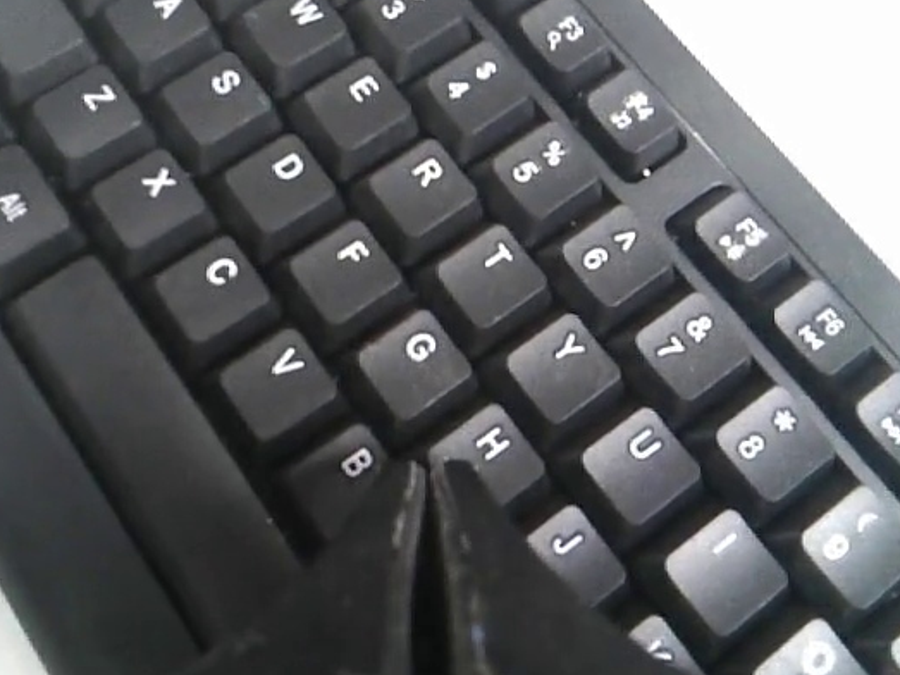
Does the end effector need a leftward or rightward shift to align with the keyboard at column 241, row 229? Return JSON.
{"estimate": "left"}
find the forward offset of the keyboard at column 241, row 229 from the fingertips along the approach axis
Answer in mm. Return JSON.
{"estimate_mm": 37}
